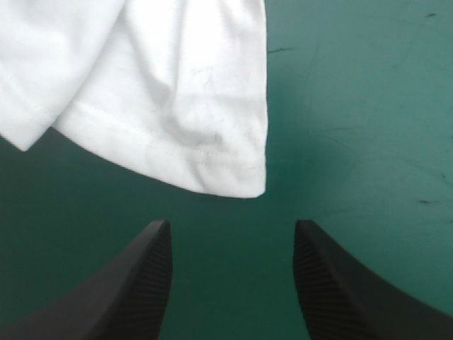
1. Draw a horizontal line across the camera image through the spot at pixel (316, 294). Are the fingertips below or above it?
In the camera image, the fingertips are above the spot at pixel (316, 294).
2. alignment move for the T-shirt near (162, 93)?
0.033 meters to the left and 0.040 meters up to line up with the T-shirt near (162, 93).
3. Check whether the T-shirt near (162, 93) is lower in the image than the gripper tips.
No.
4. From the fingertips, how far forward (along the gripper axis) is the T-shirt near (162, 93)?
Looks like 0.070 meters.
